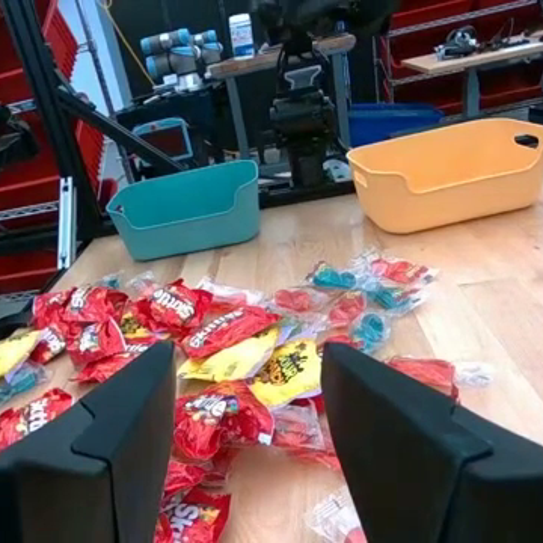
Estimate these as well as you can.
What's the biggest dimension of the smooth teal plastic bin? Use mm. No need to be exact. Tell me briefly. Maybe 183mm.
Depth estimate for the candy at pixel (222, 417), please. Use mm. No need to be exact. Tell me briefly. Estimated at 291mm.
Please determine how far apart the smooth teal plastic bin at pixel (205, 220) and the candy at pixel (222, 417) are. Use mm. No need to be exact. Tell me briefly. approx 358mm
